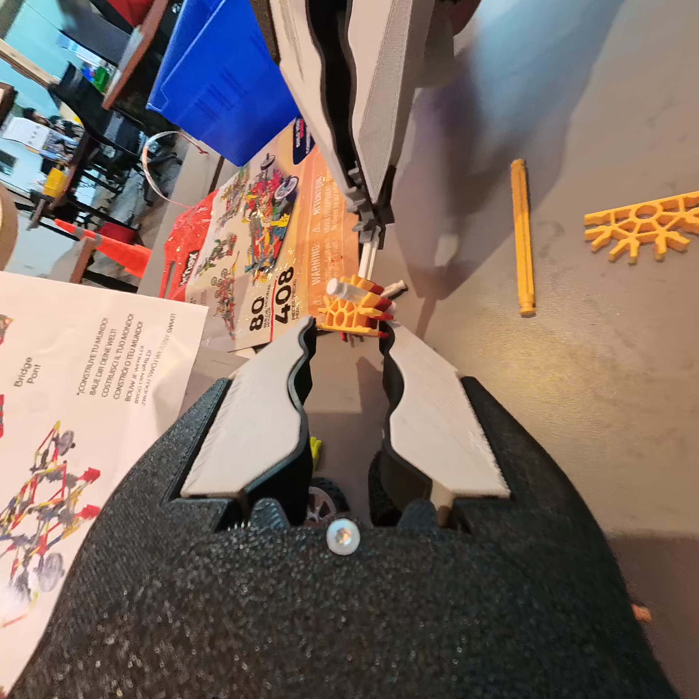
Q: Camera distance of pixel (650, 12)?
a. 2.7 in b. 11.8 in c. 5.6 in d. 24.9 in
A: c. 5.6 in
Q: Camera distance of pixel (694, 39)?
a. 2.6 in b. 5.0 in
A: b. 5.0 in
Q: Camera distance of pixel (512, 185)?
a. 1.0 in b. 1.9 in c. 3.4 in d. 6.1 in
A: d. 6.1 in
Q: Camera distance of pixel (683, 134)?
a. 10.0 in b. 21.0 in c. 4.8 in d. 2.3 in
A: c. 4.8 in
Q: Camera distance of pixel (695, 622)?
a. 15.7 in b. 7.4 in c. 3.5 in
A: c. 3.5 in
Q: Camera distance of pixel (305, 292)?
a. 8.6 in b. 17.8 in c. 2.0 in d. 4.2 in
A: a. 8.6 in
